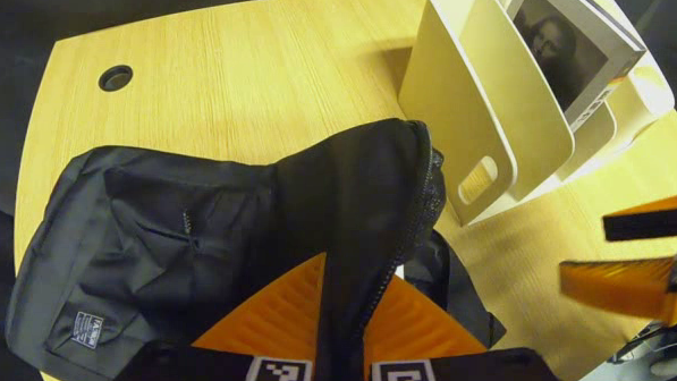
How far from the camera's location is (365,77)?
1.668 feet

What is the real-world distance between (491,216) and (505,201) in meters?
0.028

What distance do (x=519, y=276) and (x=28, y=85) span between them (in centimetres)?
90.9

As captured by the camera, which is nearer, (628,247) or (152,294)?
(152,294)

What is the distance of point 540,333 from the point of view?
0.382 meters

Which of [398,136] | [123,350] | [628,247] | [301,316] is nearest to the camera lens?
[301,316]

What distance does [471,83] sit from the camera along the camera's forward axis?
321mm

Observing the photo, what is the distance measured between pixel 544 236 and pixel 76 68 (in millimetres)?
766

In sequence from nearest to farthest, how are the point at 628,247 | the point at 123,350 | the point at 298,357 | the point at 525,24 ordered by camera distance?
the point at 298,357 → the point at 123,350 → the point at 525,24 → the point at 628,247

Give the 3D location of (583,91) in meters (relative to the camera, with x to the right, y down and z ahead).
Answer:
(0.276, -0.111, 0.326)

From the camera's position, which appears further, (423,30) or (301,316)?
(423,30)

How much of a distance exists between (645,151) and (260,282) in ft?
2.363

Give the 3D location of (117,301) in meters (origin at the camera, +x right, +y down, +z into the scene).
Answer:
(-0.193, 0.123, 0.269)

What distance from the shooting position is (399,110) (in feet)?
1.619

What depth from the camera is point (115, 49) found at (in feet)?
1.553

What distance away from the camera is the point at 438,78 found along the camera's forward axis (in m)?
0.381

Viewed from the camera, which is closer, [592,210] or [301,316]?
[301,316]

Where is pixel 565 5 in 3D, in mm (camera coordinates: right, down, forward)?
(250, -212, 287)

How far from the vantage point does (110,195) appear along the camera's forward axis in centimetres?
30.5

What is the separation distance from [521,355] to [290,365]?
56mm

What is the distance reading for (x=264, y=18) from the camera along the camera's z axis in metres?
0.535

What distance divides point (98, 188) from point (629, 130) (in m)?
0.672

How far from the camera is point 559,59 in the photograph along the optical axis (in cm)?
33.4
